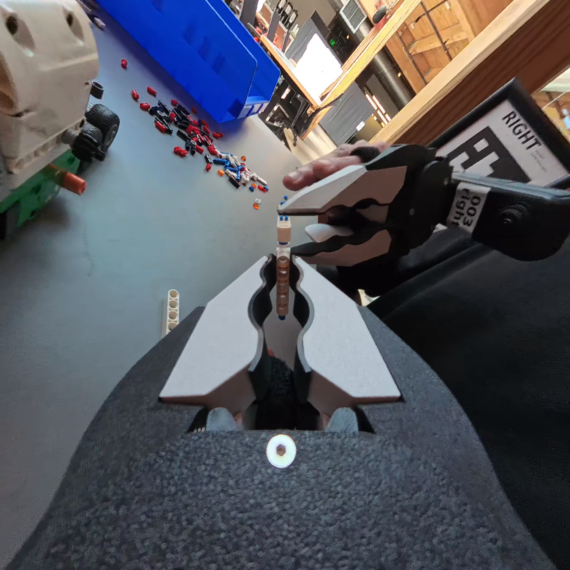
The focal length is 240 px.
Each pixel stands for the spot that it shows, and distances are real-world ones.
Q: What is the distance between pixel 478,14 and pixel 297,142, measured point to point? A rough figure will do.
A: Around 10 feet.
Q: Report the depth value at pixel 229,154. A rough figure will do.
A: Around 1 foot.
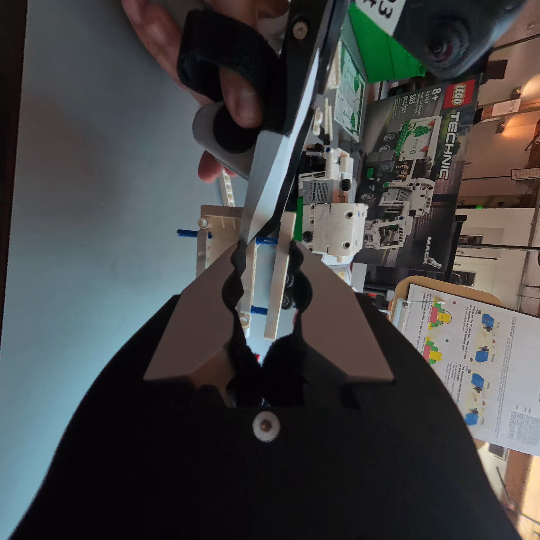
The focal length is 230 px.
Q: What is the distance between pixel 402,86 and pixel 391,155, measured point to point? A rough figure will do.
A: Around 1 foot.
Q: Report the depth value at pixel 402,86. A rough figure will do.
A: Around 2 feet.
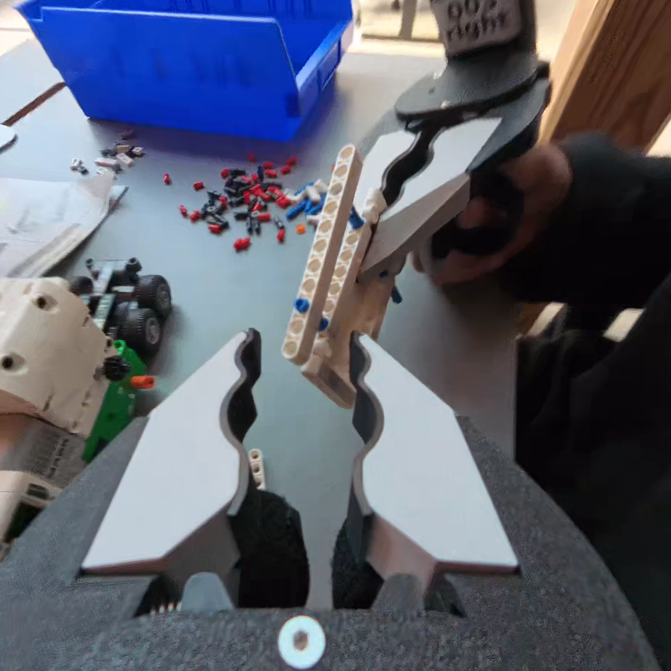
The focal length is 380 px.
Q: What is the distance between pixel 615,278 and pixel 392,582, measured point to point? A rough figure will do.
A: Around 1 foot.
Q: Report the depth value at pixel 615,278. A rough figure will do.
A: Around 1 foot.
